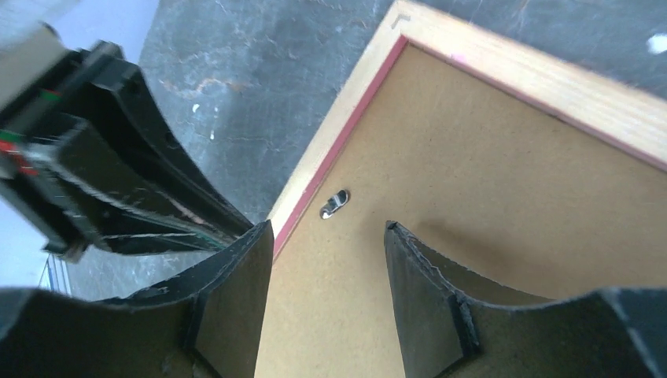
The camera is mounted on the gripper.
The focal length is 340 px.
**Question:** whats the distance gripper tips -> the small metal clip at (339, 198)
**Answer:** roughly 1.6 inches

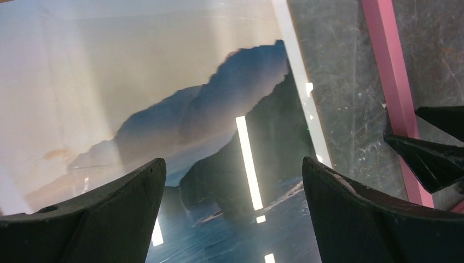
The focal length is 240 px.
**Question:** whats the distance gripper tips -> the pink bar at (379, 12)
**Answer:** roughly 9.9 inches

